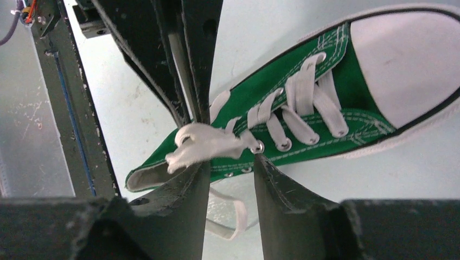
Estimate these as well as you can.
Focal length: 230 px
> Suppose a camera move to centre the white toe cap @ (406, 43) is too small. Which side of centre will the white toe cap @ (406, 43) still be on, right or left?
1. right 2. left
1. right
> Should an alarm that triggers when the shoe @ (358, 88) is left of the gripper in the camera view stay silent?
1. no 2. yes
2. yes
> Suppose the picture were reflected as in a mirror. Where would the white toe cap @ (406, 43) sit relative to the gripper, left or right?
1. right 2. left
2. left
